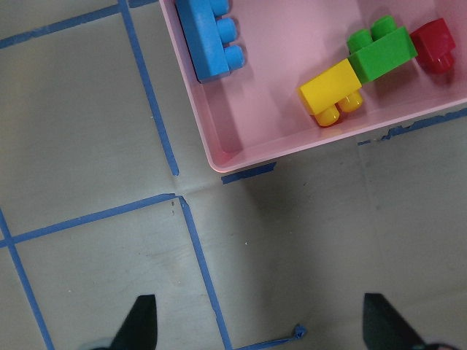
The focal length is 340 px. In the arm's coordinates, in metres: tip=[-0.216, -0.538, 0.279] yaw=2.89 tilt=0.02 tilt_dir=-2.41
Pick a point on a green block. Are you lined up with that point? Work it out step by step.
Green block: at (378, 54)
Where the gripper would land: (243, 199)
Gap right in the image ≈ 0.157 m
Gap up in the image ≈ 0.173 m
Image right, in the arm's axes = (cos(yaw), sin(yaw)) = (cos(2.89), sin(2.89)) = (-0.969, 0.249)
Image up, in the arm's axes = (-sin(yaw), cos(yaw)) = (-0.249, -0.969)
Move = gap right * image right + gap up * image up = 0.157 * (-0.969, 0.249) + 0.173 * (-0.249, -0.969) = (-0.195, -0.129) m
Goal = tip + move = (-0.216, -0.538) + (-0.195, -0.129) = (-0.411, -0.667) m
Distance to move = sqrt((-0.195)^2 + (-0.129)^2) = 0.234 m
Lined up (within 0.02 m)? 0.234 >= 0.02, so no
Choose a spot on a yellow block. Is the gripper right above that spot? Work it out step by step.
Yellow block: at (338, 84)
Where the gripper would land: (243, 199)
Gap right in the image ≈ 0.112 m
Gap up in the image ≈ 0.140 m
Image right, in the arm's axes = (cos(yaw), sin(yaw)) = (cos(2.89), sin(2.89)) = (-0.969, 0.249)
Image up, in the arm's axes = (-sin(yaw), cos(yaw)) = (-0.249, -0.969)
Move = gap right * image right + gap up * image up = 0.112 * (-0.969, 0.249) + 0.140 * (-0.249, -0.969) = (-0.143, -0.108) m
Goal = tip + move = (-0.216, -0.538) + (-0.143, -0.108) = (-0.359, -0.646) m
Distance to move = sqrt((-0.143)^2 + (-0.108)^2) = 0.179 m
Lined up (within 0.02 m)? 0.179 >= 0.02, so no
